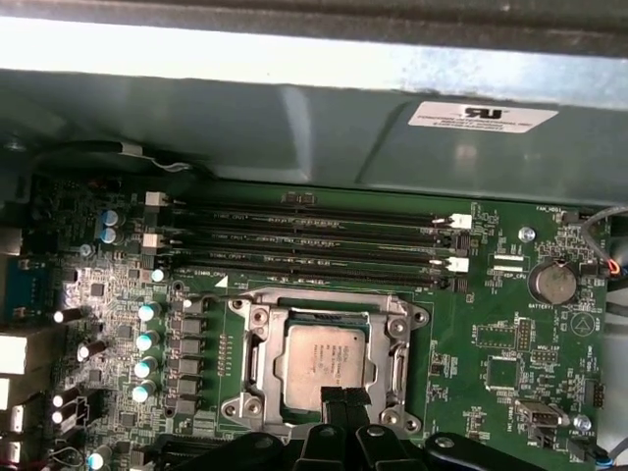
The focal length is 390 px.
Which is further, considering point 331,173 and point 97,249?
point 97,249

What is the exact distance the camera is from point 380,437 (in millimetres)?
107

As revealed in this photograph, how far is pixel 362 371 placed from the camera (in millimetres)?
193

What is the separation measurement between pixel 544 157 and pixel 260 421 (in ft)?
0.57

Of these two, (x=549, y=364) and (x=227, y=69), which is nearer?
(x=227, y=69)

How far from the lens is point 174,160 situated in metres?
0.18

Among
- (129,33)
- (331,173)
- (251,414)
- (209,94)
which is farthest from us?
(251,414)

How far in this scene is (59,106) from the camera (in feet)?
0.39

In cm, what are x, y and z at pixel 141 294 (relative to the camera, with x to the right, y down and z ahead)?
(-9.0, 2.8, 20.3)

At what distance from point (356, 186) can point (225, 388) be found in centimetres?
12.4

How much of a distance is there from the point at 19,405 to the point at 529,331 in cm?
25.8

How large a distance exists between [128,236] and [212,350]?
2.93 inches

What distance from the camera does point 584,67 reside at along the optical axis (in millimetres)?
52

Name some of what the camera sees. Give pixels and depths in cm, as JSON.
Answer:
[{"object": "cpu cover", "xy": [397, 366], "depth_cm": 19.3}, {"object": "coin battery", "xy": [551, 283], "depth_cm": 19.3}]

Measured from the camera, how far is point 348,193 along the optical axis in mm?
200

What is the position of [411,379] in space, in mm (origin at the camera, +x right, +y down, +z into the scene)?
(50, 72, 200)

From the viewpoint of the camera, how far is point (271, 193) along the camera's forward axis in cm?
20.2

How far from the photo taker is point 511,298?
7.86 inches
